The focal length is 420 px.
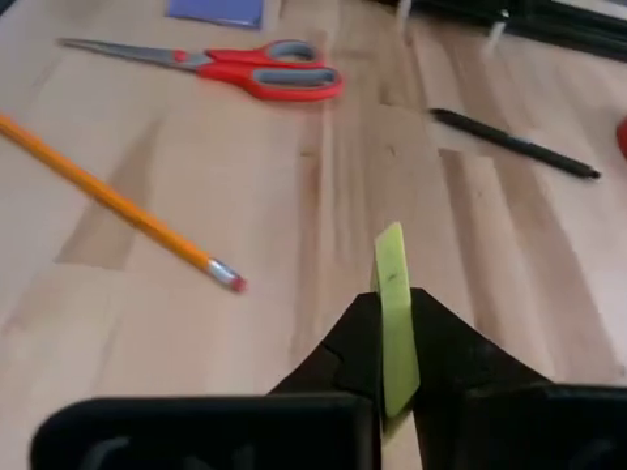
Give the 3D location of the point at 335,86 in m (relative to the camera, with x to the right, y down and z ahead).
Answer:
(0.017, -0.110, 0.314)

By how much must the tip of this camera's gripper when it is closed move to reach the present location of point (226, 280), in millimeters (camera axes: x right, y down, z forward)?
(-62, 4, 105)

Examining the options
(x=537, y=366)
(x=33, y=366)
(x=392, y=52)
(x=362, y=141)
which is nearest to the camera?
(x=33, y=366)

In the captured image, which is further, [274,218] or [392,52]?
[392,52]

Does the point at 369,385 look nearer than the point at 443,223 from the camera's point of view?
Yes

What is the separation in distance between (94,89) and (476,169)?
264mm

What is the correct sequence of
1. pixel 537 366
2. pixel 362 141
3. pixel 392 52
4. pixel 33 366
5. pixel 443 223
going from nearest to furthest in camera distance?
1. pixel 33 366
2. pixel 537 366
3. pixel 443 223
4. pixel 362 141
5. pixel 392 52

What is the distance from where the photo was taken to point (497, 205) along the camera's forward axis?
11.17 inches

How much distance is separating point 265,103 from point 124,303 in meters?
0.17

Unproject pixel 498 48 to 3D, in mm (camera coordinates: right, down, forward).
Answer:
(194, -195, 427)

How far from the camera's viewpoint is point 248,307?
20.9cm

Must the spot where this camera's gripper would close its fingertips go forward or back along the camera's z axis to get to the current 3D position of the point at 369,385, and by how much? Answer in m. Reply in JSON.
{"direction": "back", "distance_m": 0.047}

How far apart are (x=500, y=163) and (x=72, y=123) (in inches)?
11.42

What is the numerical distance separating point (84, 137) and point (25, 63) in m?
0.08

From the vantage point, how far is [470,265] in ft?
0.81

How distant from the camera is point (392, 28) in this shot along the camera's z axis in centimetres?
41.0

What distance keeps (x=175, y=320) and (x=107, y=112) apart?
150 mm

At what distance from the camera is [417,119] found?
0.33 metres

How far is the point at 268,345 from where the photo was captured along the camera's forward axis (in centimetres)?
20.0

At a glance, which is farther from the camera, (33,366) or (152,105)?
(152,105)

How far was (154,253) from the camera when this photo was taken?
0.22 m

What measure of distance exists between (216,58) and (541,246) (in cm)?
26.3

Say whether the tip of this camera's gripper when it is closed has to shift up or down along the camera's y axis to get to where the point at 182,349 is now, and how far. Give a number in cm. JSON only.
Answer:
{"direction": "down", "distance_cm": 3.2}

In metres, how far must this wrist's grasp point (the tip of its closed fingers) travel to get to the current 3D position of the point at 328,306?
0.11

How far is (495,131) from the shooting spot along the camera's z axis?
1.073ft

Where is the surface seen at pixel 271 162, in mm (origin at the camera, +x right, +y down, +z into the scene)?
(-26, -46, 271)

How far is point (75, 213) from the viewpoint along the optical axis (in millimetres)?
225
